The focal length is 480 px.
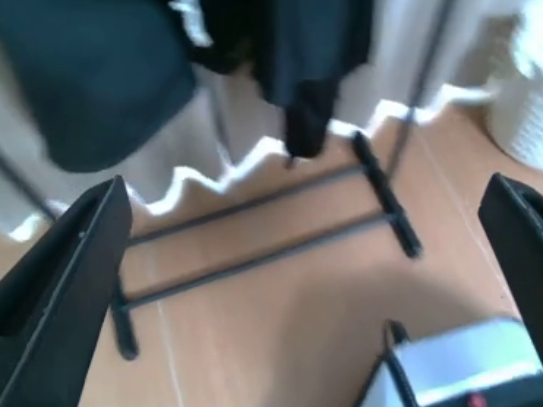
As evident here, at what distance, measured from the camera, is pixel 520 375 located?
89.4cm

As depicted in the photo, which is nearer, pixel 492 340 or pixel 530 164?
pixel 492 340

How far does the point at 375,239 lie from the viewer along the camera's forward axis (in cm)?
130.0

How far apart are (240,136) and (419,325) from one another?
2.215ft

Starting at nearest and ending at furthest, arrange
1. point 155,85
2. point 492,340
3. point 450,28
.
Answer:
point 155,85 < point 492,340 < point 450,28

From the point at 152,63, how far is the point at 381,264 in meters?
0.906

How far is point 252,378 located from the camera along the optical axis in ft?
3.710

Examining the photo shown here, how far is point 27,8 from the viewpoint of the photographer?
38.5 centimetres

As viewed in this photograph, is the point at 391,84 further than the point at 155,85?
Yes

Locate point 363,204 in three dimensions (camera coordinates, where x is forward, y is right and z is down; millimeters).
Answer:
(1351, 262, 2)

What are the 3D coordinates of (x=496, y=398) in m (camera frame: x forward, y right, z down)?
(0.884, 0.427, 0.370)

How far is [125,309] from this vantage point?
48.15 inches

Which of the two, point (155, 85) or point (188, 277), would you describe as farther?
point (188, 277)

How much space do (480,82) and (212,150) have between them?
85.0cm

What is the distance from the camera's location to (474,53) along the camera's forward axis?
1.338 m

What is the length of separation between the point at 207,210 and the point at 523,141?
899 millimetres

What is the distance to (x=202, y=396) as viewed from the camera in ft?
3.660

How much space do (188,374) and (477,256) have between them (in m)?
0.810

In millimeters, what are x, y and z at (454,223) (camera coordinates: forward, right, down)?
(1315, 509, 55)

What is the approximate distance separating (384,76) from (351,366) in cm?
75.0

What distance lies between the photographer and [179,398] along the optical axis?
1.114 meters

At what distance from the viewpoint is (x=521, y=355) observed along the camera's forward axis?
900mm

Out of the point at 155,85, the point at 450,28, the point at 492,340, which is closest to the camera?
the point at 155,85
